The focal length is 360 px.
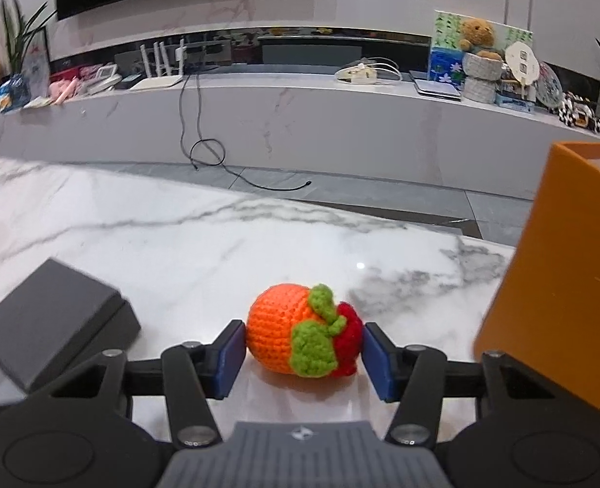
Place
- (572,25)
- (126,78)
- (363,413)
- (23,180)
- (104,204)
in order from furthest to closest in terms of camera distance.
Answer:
(126,78) → (572,25) → (23,180) → (104,204) → (363,413)

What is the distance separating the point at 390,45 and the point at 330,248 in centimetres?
124.8

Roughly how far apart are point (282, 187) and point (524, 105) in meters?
0.921

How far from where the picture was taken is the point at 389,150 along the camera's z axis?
1.168 meters

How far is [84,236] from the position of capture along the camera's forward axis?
0.271m

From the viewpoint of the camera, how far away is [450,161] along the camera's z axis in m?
1.140

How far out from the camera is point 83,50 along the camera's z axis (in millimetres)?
1374

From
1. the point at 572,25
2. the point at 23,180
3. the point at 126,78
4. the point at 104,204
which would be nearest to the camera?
the point at 104,204

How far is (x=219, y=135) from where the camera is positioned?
124.9 centimetres

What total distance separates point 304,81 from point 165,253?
109.8 cm

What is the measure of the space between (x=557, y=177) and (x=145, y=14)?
1.671m

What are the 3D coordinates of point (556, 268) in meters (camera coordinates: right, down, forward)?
(0.101, 0.010, 0.117)

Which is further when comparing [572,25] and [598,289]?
[572,25]

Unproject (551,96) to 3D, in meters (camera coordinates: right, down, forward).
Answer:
(0.944, -0.558, 1.047)

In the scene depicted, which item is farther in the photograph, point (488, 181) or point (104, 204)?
point (488, 181)

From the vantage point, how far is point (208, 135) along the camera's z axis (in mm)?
1256

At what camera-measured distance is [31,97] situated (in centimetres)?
144.6

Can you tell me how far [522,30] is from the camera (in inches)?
39.07

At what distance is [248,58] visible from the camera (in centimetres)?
132.8

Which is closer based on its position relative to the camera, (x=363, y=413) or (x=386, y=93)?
(x=363, y=413)

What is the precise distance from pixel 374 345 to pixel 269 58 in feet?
4.708

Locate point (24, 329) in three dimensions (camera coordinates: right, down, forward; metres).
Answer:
(-0.136, 0.042, 0.137)

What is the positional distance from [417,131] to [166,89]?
0.891 meters
